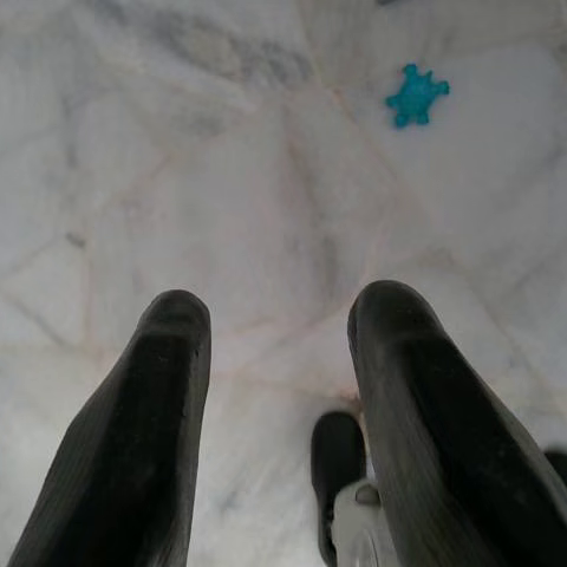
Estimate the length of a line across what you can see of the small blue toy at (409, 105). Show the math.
Physical size ≈ 8.8 cm
Endpoints: (397, 125), (431, 72)
Apparent size = sqrt((431 - 397)^2 + (125 - 72)^2) = 63 px
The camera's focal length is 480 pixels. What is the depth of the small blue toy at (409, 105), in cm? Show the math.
Distance = focal length * physical size / apparent size = 480 * 8.8 / 63 = 67.0 cm
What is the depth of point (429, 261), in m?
0.66
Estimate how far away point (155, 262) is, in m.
0.68
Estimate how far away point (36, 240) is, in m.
0.70
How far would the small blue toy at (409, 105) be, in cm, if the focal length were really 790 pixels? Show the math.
Distance = focal length * physical size / apparent size = 790 * 8.8 / 63 = 110.3 cm
